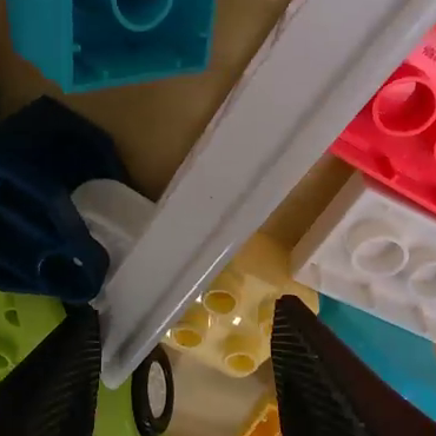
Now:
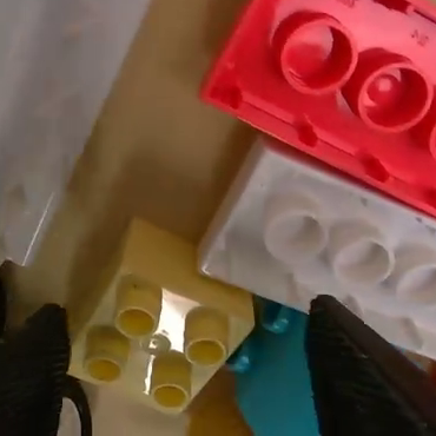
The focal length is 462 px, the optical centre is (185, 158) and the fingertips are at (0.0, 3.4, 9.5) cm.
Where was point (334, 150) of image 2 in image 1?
[409, 182]
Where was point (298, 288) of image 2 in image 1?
[374, 296]
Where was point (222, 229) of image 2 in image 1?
[318, 246]
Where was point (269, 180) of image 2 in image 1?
[364, 212]
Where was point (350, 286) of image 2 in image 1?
[419, 299]
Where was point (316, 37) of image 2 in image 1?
[402, 86]
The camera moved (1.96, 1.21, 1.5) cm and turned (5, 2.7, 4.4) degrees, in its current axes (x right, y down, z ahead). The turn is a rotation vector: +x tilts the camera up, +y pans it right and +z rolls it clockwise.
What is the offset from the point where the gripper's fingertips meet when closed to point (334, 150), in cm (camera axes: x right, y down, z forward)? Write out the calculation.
Same point in image 1: (409, 182)
Lens distortion: small
With the camera's turn undone = (409, 182) rotated by (-5, -2.7, -4.4) degrees = (387, 205)
Parallax in y = 205 - 150 = 55 px
Pixels from centre = 205 - 158 = 47 px
Depth = (focal length × move down - pixels from centre × move ahead) / parallax = (462 × 1.21 - 47 × 1.5) / 55 = (559.02 - 70.5) / 55 = 488.52 / 55 = 8.9 cm
Right of the camera = (x - centre x) × depth / focal length = (334 - 185) × 8.9 / 462 = 2.9 cm
Down from the camera = (y - centre y) × depth / focal length = (150 - 158) × 8.9 / 462 = -0.2 cm
Offset = (right, down, depth) - fingertips = (2.9, -0.2, 8.9) - (0.0, 3.4, 9.5) = (2.9, -3.6, -0.6) cm
Between the fingers? no
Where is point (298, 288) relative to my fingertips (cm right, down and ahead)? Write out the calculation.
Same point in image 1: (374, 296)
Lens distortion: small
With the camera's turn undone = (374, 296) rotated by (-5, -2.7, -4.4) degrees = (366, 324)
Parallax in x = 366 - 298 = 68 px
Pixels from centre = 366 - 185 = 181 px
Depth = (focal length × move right - pixels from centre × move ahead) / parallax = (462 × 1.96 - 181 × 1.5) / 68 = (905.52 - 271.5) / 68 = 634.02 / 68 = 9.3 cm
Right of the camera = (x - centre x) × depth / focal length = (298 - 185) × 9.3 / 462 = 2.3 cm
Down from the camera = (y - centre y) × depth / focal length = (288 - 158) × 9.3 / 462 = 2.6 cm
Offset = (right, down, depth) - fingertips = (2.3, 2.6, 9.3) - (0.0, 3.4, 9.5) = (2.3, -0.8, -0.2) cm
Between the fingers? maybe
